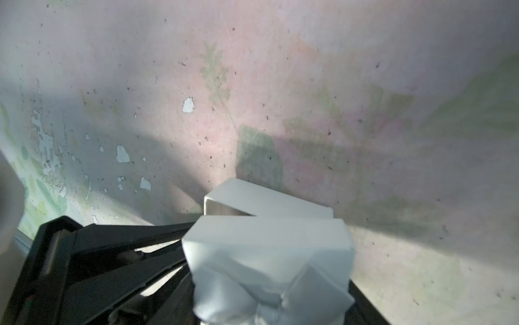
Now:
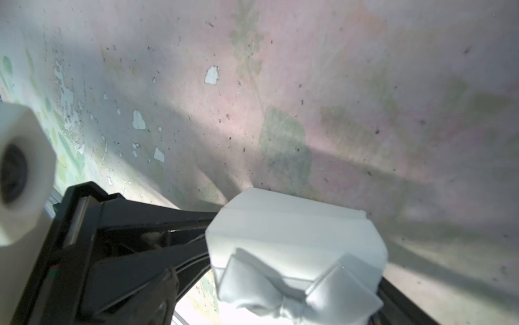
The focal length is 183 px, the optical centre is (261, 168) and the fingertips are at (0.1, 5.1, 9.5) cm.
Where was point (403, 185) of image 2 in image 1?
[357, 173]
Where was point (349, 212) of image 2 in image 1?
[320, 209]
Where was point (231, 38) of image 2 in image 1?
[202, 73]
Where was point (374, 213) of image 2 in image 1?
[340, 201]
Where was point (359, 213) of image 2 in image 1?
[328, 210]
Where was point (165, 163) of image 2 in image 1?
[152, 191]
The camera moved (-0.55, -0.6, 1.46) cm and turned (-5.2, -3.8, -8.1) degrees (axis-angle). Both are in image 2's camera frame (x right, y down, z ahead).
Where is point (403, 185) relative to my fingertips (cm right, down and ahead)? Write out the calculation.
In image 1: (357, 173)
Lens distortion: small
With the camera's turn undone = (357, 173) rotated by (5.2, 3.8, 8.1) degrees = (372, 171)
Shift in x = 372 - 403 = -31 px
Pixels from centre = 372 - 261 = 111 px
Depth = (focal length · move right - pixels from centre · move ahead) / shift = (183 · (-0.55) - 111 · 1.46) / (-31) = (-100.65 - 162.06) / (-31) = -262.71 / (-31) = 8.5 cm
Right of the camera = (x - centre x) · depth / focal length = (403 - 261) · 8.5 / 183 = 6.6 cm
Down from the camera = (y - centre y) · depth / focal length = (185 - 168) · 8.5 / 183 = 0.8 cm
Offset = (right, down, depth) - fingertips = (6.6, 0.8, 8.5) - (0.1, 5.1, 9.5) = (6.5, -4.3, -1.0) cm
If I closed now, would that point be between the fingertips? no
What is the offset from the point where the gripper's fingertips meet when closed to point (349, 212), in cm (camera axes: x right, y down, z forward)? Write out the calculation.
In image 1: (320, 209)
Lens distortion: small
With the camera's turn undone = (320, 209) rotated by (5.2, 3.8, 8.1) degrees = (327, 201)
Shift in x = 327 - 349 = -22 px
Pixels from centre = 327 - 261 = 66 px
Depth = (focal length · move right - pixels from centre · move ahead) / shift = (183 · (-0.55) - 66 · 1.46) / (-22) = (-100.65 - 96.36) / (-22) = -197.01 / (-22) = 9.0 cm
Right of the camera ≈ 4.3 cm
Down from the camera ≈ 2.0 cm
Offset = (right, down, depth) - fingertips = (4.3, 2.0, 9.0) - (0.1, 5.1, 9.5) = (4.2, -3.1, -0.5) cm
If I closed now, would that point be between the fingertips? no
